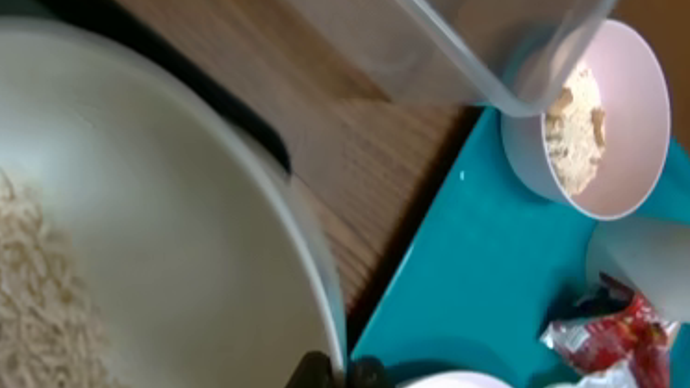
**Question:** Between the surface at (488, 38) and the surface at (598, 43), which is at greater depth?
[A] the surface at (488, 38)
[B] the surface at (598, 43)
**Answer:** [B]

